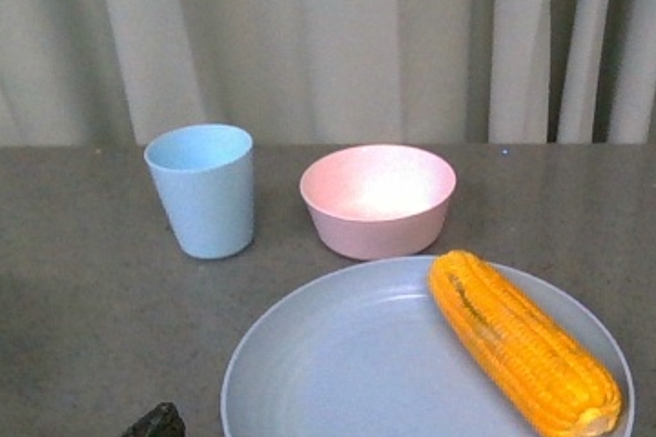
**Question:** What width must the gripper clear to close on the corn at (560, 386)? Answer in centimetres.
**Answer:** 4.7 cm.

